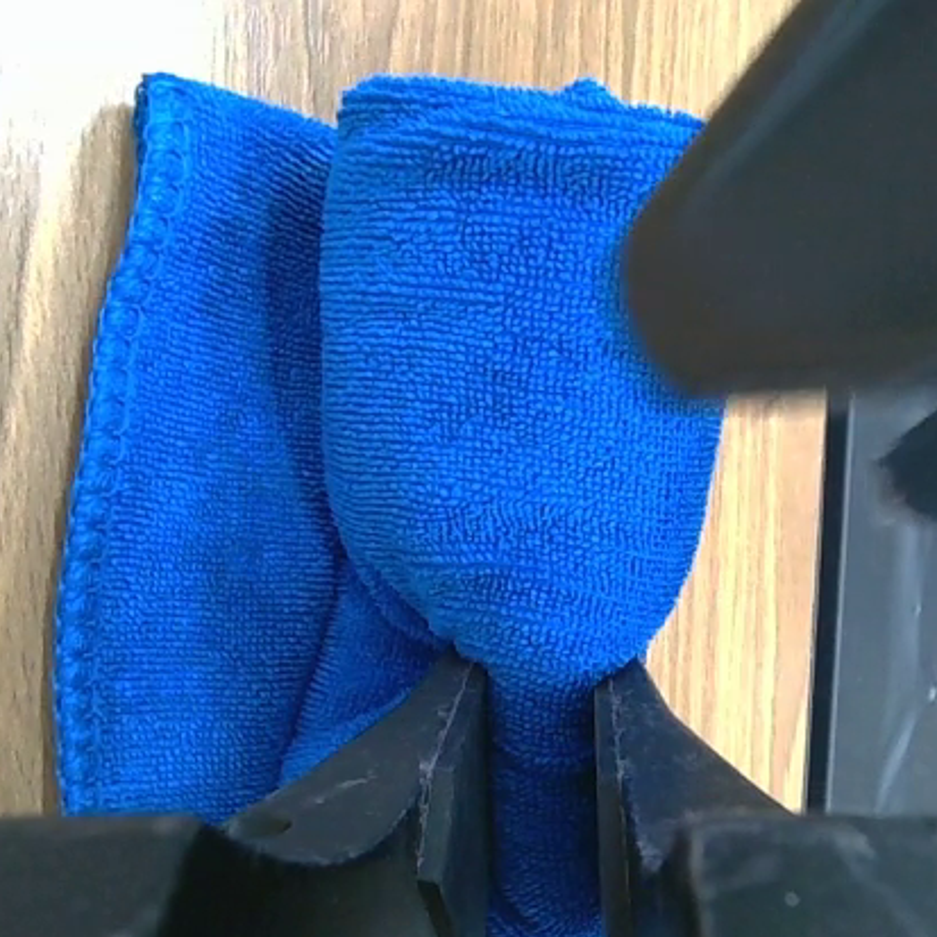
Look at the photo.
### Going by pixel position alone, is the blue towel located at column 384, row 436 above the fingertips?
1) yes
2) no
1)

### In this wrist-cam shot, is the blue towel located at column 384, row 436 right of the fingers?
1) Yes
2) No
2)

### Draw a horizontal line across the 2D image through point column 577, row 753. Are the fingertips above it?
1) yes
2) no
1)

